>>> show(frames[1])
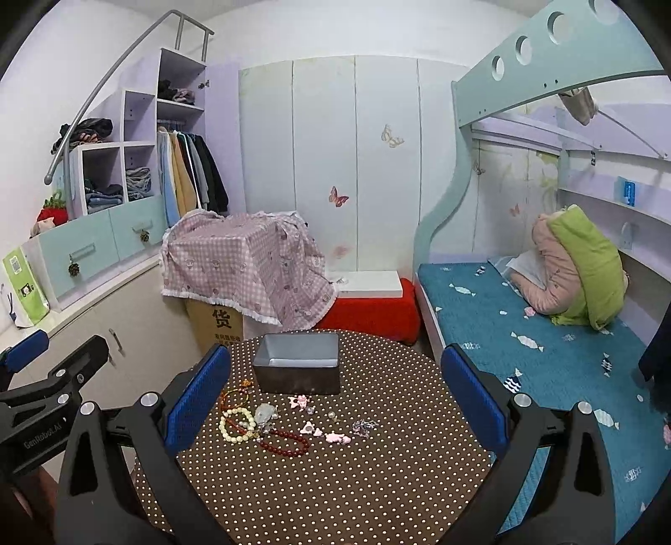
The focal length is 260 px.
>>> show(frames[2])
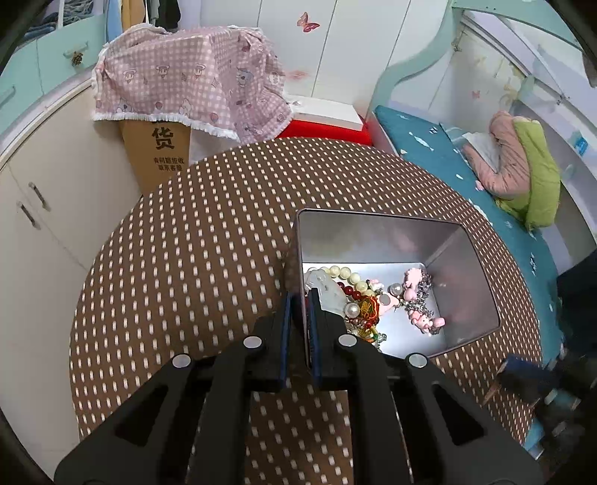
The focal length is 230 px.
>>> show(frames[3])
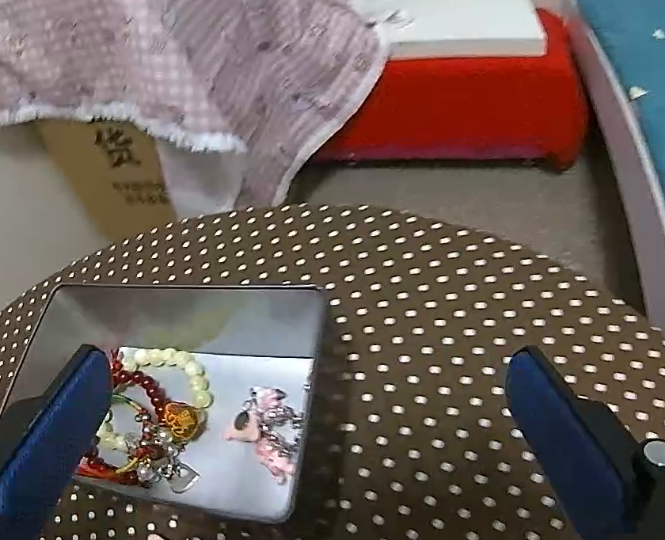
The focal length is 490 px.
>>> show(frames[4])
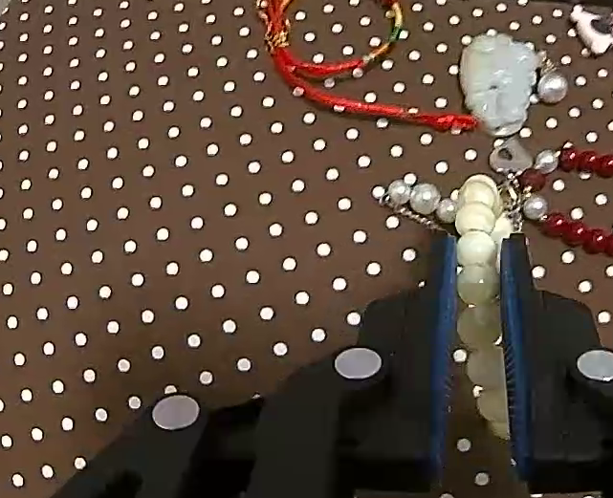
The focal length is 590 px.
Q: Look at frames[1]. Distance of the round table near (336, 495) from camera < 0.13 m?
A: No
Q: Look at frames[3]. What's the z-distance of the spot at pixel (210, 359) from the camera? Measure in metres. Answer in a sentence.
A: The distance from the camera to the spot at pixel (210, 359) comes out to 0.26 m.
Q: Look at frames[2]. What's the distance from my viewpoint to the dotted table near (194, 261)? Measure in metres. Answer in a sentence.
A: Measured from the camera, the dotted table near (194, 261) is 0.18 m away.
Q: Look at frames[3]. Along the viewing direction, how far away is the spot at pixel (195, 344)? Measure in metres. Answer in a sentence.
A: Measured from the camera, the spot at pixel (195, 344) is 0.25 m away.
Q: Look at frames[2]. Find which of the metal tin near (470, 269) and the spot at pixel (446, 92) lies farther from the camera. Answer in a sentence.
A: In terms of distance to the camera, between the metal tin near (470, 269) and the spot at pixel (446, 92) the larger belongs to the spot at pixel (446, 92).
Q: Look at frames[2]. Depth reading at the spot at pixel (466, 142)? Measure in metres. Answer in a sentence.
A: From the lens, the spot at pixel (466, 142) is about 1.03 m away.
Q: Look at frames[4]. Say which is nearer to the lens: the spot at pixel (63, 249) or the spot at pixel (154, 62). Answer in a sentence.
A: The spot at pixel (63, 249) and the spot at pixel (154, 62) differ in depth, and the closer of them is the spot at pixel (63, 249).
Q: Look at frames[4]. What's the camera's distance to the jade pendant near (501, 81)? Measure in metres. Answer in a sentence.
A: Looking through the camera, the jade pendant near (501, 81) is about 0.20 m away.
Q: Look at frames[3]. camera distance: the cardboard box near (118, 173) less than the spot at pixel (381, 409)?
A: No
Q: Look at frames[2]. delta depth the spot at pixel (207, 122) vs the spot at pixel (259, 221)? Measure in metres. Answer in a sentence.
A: With the spot at pixel (259, 221) set to zero depth, the spot at pixel (207, 122) sits at 0.39 m.
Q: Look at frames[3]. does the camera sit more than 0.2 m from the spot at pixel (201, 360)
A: Yes
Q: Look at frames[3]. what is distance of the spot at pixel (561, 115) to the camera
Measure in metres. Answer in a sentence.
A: The range from the camera to the spot at pixel (561, 115) is 1.05 m.
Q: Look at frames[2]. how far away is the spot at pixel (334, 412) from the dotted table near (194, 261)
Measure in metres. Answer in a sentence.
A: The straight-line distance between the dotted table near (194, 261) and the spot at pixel (334, 412) is 0.16 m.
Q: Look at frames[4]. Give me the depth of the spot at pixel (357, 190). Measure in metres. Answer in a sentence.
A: The spot at pixel (357, 190) is at a depth of 0.19 m.
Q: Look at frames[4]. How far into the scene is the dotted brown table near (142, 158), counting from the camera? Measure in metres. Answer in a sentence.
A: Relative to the camera, the dotted brown table near (142, 158) sits at a depth of 0.20 m.
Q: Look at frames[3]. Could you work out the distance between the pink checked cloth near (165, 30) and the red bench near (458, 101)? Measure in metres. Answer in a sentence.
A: The segment joining the pink checked cloth near (165, 30) and the red bench near (458, 101) has a length of 0.70 m.
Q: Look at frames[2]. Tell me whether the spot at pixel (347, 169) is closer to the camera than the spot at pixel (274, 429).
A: No
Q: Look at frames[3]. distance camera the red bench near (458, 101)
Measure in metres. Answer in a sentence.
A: The distance from the camera to the red bench near (458, 101) comes out to 1.08 m.
